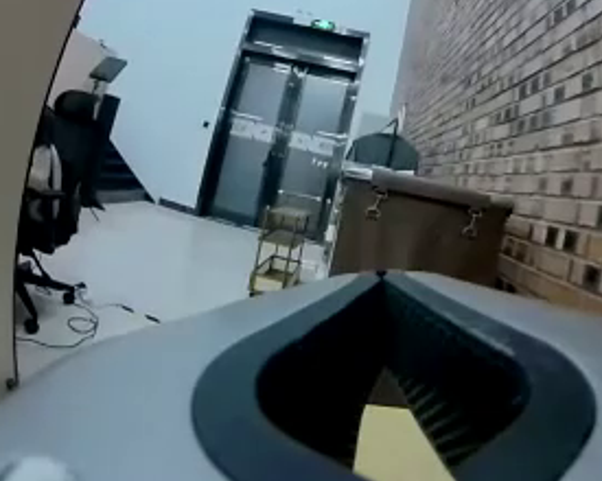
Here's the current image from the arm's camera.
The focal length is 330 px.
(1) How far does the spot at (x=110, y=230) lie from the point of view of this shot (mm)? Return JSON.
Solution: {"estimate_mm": 3091}
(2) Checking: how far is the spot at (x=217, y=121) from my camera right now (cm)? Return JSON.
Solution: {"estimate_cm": 432.8}
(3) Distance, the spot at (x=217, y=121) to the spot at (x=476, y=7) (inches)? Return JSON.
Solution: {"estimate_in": 148.1}
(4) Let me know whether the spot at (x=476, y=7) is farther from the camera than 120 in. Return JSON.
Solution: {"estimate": false}
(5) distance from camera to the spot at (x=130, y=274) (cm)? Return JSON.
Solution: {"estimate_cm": 239.9}
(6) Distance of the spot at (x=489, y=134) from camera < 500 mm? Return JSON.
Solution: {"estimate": false}
